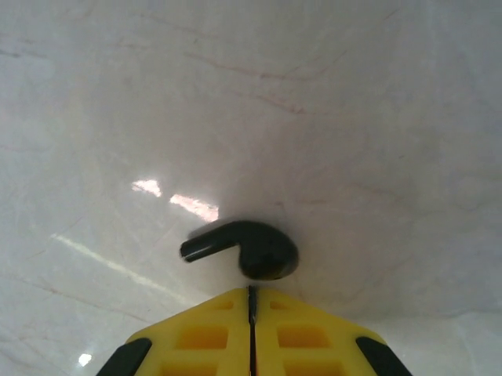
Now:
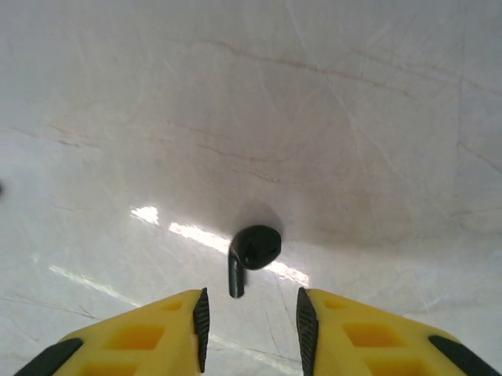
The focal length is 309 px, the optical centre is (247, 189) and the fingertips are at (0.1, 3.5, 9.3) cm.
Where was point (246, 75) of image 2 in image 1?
out of view
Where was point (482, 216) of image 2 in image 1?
out of view
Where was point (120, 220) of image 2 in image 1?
[82, 166]
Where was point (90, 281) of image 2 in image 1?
[49, 247]
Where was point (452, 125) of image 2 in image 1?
out of view
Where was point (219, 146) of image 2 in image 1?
[215, 55]
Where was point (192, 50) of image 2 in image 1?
out of view
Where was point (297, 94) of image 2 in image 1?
out of view
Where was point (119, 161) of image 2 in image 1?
[75, 80]
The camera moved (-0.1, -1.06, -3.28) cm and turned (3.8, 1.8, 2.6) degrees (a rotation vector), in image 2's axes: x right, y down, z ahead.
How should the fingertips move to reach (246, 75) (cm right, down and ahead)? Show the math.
In image 1: out of view, so can't triangulate
Estimated depth: about 9.3 cm
Right of the camera = (x - centre x) * depth / focal length = (246 - 247) * 9.3 / 309 = 0.0 cm
Down from the camera = (y - centre y) * depth / focal length = (75 - 189) * 9.3 / 309 = -3.4 cm
From the fingertips = (right, down, depth) - fingertips = (0.0, -3.4, 9.3) - (0.1, 3.5, 9.3) = (-0.1, -6.9, 0.0) cm
Would the fingertips close on that exact spot? no
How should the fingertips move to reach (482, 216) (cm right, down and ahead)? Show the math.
In image 1: out of view, so can't triangulate
Estimated depth: about 9.6 cm
Right of the camera = (x - centre x) * depth / focal length = (482 - 247) * 9.6 / 309 = 7.3 cm
Down from the camera = (y - centre y) * depth / focal length = (216 - 189) * 9.6 / 309 = 0.8 cm
From the fingertips = (right, down, depth) - fingertips = (7.3, 0.8, 9.6) - (0.1, 3.5, 9.3) = (7.2, -2.7, 0.3) cm
Would the fingertips close on that exact spot? no
